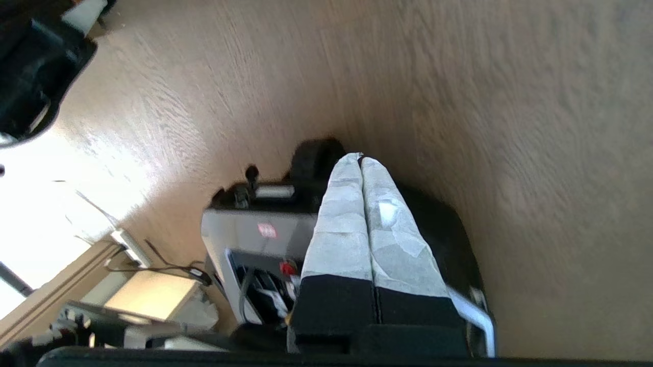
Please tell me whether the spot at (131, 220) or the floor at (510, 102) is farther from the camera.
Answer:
The spot at (131, 220).
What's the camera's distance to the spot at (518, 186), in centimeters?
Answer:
56.6 cm.
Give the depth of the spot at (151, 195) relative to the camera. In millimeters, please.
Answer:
1087 mm.
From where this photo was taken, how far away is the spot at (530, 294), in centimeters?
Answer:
70.8 cm.
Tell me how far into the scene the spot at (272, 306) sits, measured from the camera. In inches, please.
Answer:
26.1 in.
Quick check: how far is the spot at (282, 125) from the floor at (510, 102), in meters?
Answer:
0.412 m.
